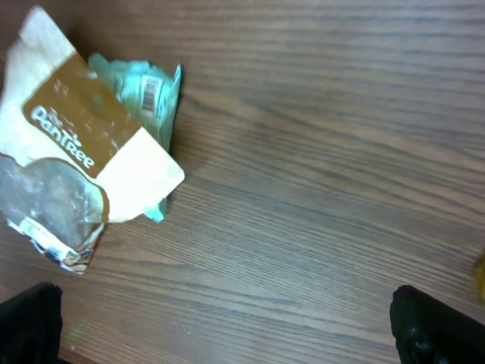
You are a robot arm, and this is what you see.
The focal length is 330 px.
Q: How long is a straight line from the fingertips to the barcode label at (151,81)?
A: 199 millimetres.
